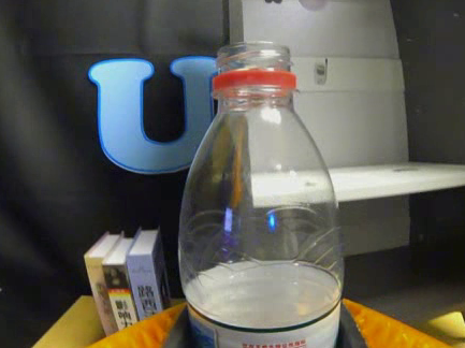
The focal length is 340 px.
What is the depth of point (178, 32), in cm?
78.8
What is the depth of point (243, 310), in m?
0.09
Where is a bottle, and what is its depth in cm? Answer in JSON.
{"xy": [261, 259], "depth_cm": 9.9}
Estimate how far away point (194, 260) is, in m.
0.10
